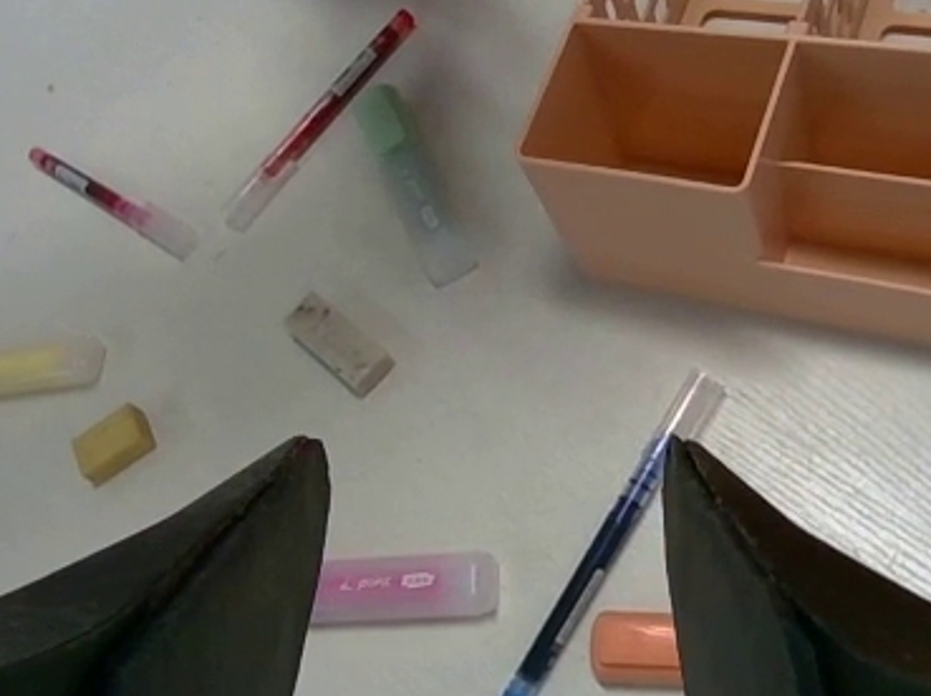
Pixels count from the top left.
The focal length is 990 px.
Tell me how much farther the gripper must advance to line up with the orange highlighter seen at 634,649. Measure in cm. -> 5.1
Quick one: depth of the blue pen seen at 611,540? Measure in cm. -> 36.2
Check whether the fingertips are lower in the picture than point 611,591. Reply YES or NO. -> NO
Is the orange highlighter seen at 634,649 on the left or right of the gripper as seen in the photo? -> right
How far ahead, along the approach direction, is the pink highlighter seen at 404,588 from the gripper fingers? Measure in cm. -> 8.3
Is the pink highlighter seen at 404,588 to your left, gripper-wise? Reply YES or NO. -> YES
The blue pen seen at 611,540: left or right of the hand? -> right
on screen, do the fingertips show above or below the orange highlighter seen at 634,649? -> above
